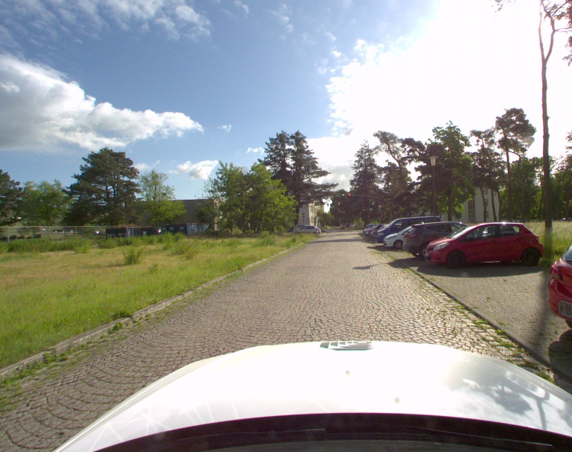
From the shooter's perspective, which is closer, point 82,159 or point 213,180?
point 213,180

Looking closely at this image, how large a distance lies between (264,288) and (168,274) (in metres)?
3.91

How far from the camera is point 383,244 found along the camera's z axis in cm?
2289

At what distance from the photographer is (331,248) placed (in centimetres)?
2055

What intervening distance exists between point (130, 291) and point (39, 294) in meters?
2.32

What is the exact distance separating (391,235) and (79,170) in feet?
228

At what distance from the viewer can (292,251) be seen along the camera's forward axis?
2069 cm

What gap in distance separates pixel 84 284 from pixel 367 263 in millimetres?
8644

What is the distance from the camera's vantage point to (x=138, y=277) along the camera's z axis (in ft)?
34.9

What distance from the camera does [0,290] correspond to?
9843 millimetres

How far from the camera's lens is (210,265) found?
40.2 feet

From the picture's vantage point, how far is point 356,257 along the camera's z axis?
1406 cm

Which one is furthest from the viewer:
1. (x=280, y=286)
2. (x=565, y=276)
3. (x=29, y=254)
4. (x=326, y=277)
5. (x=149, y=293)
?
(x=29, y=254)

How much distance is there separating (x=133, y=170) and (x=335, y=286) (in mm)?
84120

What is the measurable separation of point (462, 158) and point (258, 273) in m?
53.0

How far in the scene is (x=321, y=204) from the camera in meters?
63.5

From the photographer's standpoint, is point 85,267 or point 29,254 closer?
point 85,267

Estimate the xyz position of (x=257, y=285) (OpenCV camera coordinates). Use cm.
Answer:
(-68, 157, 886)

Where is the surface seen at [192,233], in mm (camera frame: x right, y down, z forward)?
(-10780, 864, 40997)

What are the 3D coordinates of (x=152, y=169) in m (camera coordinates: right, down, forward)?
(-28.95, -12.63, 78.08)

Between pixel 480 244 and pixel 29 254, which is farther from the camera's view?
pixel 29 254

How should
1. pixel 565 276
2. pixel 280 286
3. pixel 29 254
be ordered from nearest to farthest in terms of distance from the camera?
1. pixel 565 276
2. pixel 280 286
3. pixel 29 254

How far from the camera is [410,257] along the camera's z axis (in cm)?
1382
